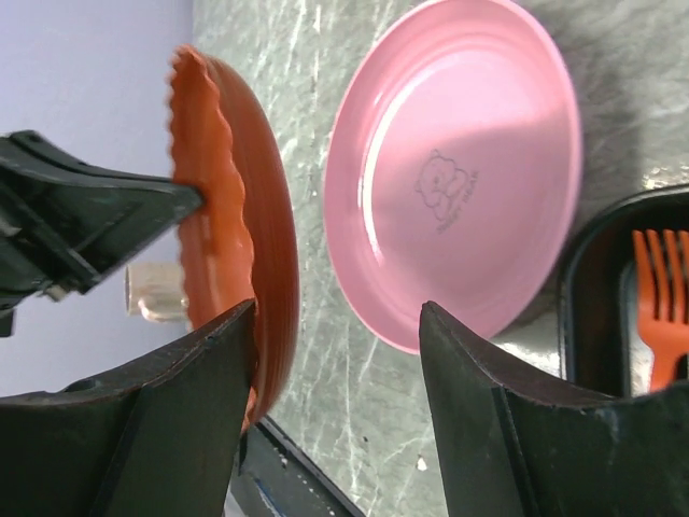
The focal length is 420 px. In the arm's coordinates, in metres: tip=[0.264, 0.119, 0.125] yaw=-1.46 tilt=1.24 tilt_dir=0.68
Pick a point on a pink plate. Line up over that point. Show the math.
Pink plate: at (453, 171)
Spot straight below the gripper: (337, 308)
Gap right in the image ≈ -0.047 m, ignoring height (the point only appears right of the landing spot because of the viewpoint)
Gap up in the image ≈ 0.074 m
Image right, in the arm's axes = (cos(yaw), sin(yaw)) = (cos(-1.46), sin(-1.46)) = (0.111, -0.994)
Image up, in the arm's axes = (-sin(yaw), cos(yaw)) = (0.994, 0.111)
Move = gap right × image right + gap up × image up = -0.047 × (0.111, -0.994) + 0.074 × (0.994, 0.111) = (0.068, 0.055) m
Target = tip + move = (0.264, 0.119) + (0.068, 0.055) = (0.332, 0.174) m
Distance to move = √(0.068² + 0.055²) = 0.087 m
Lined up before moving (within 0.02 m)? 0.087 ≥ 0.02, so no
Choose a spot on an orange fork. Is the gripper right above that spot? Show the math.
Orange fork: at (663, 325)
Spot straight below the gripper: (337, 308)
Gap right in the image ≈ 0.059 m
Gap up in the image ≈ -0.007 m
Image right, in the arm's axes = (cos(yaw), sin(yaw)) = (cos(-1.46), sin(-1.46)) = (0.111, -0.994)
Image up, in the arm's axes = (-sin(yaw), cos(yaw)) = (0.994, 0.111)
Move = gap right × image right + gap up × image up = 0.059 × (0.111, -0.994) + (-0.007) × (0.994, 0.111) = (0.000, -0.059) m
Target = tip + move = (0.264, 0.119) + (0.000, -0.059) = (0.264, 0.060) m
Distance to move = √(0.000² + (-0.059)²) = 0.059 m
Lined up (within 0.02 m)? 0.059 ≥ 0.02, so no
